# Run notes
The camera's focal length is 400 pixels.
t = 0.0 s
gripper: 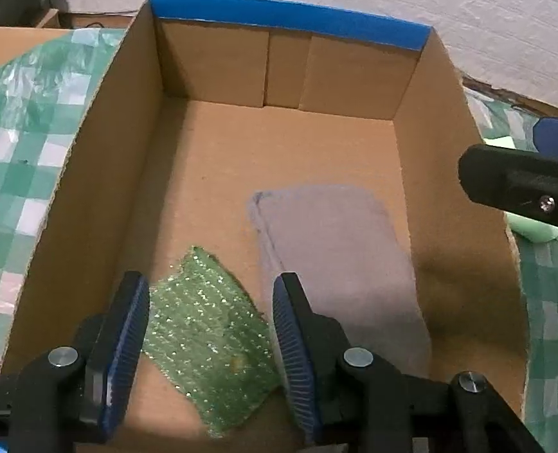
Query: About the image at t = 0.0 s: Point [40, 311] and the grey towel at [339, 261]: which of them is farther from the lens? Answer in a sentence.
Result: The grey towel at [339, 261] is farther.
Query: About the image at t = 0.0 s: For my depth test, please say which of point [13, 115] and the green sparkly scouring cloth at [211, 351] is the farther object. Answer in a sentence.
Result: It's point [13, 115].
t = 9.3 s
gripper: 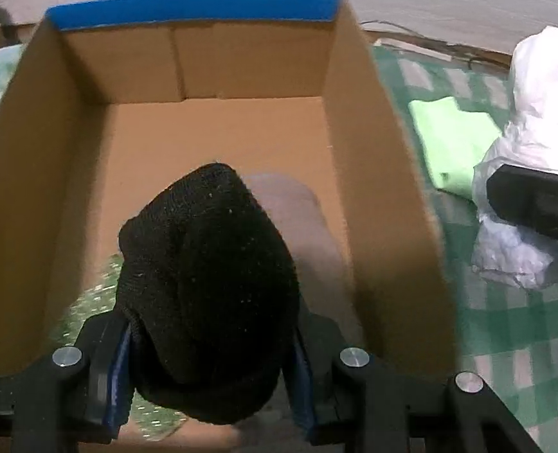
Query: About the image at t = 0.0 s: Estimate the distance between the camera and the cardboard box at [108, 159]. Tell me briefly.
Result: About 0.220 metres from the camera.
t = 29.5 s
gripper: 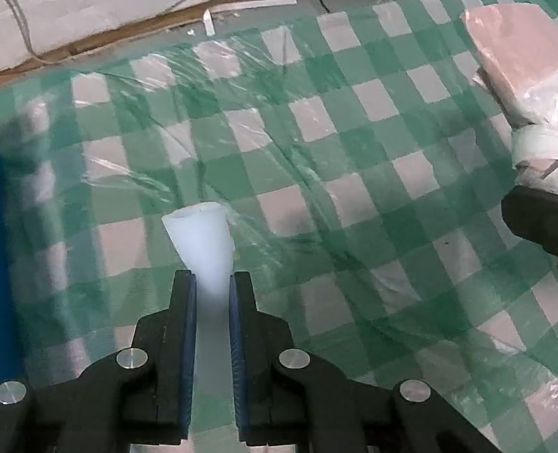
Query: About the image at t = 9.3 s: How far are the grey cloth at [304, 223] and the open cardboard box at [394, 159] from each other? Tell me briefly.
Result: About 0.076 metres apart.
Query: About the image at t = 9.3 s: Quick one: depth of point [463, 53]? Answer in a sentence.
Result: I'd say 0.932 metres.
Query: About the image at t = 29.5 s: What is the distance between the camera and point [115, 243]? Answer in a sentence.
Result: The camera is 0.231 metres from point [115, 243].
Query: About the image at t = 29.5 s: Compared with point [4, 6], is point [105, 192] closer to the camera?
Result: Yes
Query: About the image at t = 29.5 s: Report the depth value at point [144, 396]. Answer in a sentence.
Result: Point [144, 396] sits about 0.071 metres away.
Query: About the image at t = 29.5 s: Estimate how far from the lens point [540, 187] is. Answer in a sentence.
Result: It's roughly 0.118 metres from the lens.
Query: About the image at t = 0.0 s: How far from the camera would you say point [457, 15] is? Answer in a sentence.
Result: I'd say 0.762 metres.
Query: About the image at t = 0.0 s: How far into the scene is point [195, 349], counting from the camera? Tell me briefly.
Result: About 0.230 metres.
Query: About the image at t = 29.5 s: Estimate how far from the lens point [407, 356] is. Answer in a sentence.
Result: Its depth is about 0.234 metres.
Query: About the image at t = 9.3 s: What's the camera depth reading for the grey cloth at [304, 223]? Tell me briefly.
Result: Estimated at 0.255 metres.
